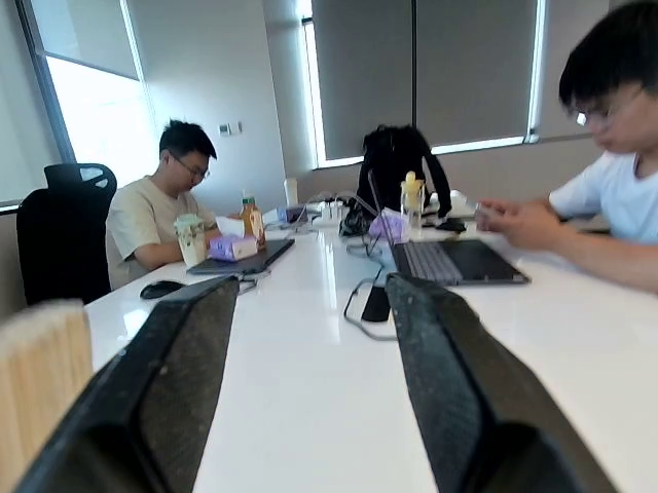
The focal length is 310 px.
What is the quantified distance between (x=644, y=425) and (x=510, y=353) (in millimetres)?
374

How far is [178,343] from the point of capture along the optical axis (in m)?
0.064

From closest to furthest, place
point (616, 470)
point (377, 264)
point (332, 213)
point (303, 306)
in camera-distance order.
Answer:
point (616, 470) → point (303, 306) → point (377, 264) → point (332, 213)

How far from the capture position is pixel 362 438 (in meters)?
0.307

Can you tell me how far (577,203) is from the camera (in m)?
0.818

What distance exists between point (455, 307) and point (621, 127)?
2.373 feet

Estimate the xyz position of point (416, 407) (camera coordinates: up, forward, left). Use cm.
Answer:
(-3.6, 7.9, -2.4)

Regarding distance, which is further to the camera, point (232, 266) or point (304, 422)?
point (232, 266)

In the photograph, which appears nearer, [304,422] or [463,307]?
[463,307]

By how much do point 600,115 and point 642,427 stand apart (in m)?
0.529

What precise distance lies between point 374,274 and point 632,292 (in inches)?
18.08

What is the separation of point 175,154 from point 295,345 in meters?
0.919

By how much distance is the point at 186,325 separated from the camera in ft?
0.221

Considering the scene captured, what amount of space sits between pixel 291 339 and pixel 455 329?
456mm

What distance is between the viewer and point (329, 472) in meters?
0.276

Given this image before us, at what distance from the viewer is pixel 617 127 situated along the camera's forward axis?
1.776 feet

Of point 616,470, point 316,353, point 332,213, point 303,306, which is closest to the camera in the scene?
point 616,470

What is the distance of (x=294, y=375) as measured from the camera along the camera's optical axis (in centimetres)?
41.2

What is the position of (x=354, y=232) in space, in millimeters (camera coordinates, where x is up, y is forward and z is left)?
(113, 1106, -114)

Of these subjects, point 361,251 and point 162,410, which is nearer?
point 162,410

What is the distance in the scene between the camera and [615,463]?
257 millimetres

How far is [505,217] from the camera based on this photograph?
74.5 centimetres

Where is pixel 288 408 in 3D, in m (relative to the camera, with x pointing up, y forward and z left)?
(-0.164, 0.355, 0.038)
